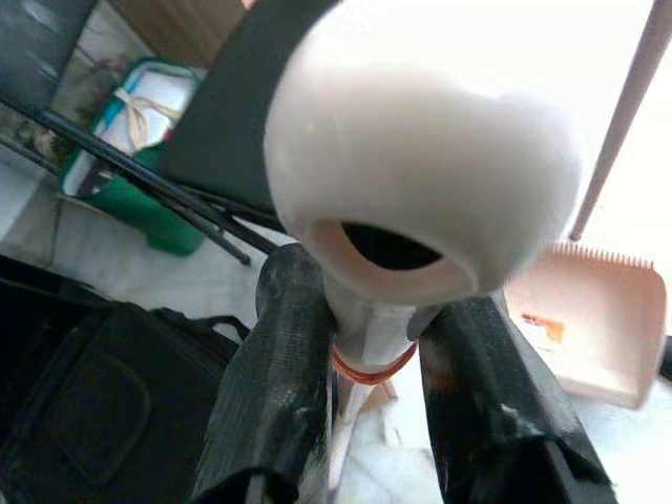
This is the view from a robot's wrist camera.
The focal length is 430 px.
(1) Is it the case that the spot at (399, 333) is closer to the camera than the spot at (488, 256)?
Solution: No
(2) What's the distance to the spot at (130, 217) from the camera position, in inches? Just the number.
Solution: 35.8
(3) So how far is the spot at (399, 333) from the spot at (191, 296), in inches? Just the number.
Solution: 37.2
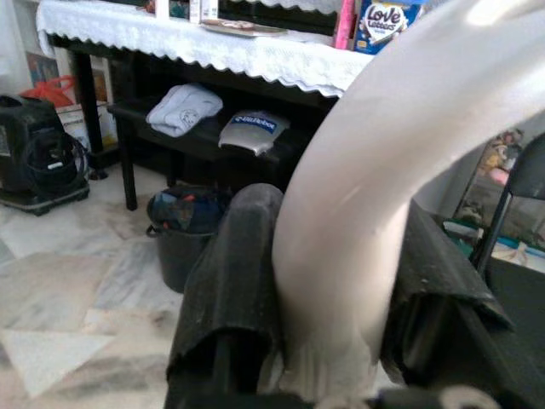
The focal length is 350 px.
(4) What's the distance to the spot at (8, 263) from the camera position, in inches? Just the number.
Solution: 42.5
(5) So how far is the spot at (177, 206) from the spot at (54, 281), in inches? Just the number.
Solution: 17.8
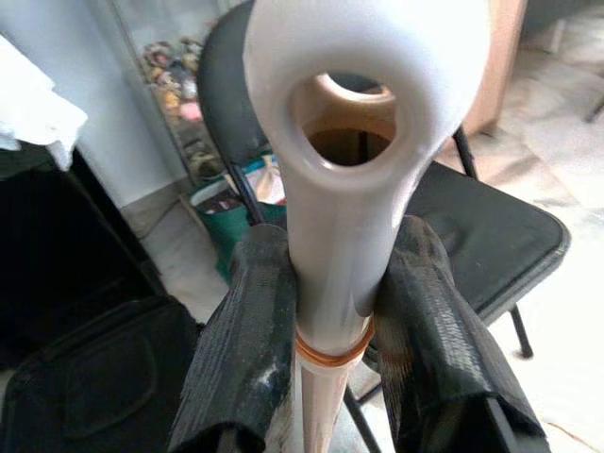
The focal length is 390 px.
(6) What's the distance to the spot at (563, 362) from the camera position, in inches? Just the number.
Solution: 32.0
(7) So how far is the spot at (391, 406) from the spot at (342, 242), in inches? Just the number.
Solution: 1.3
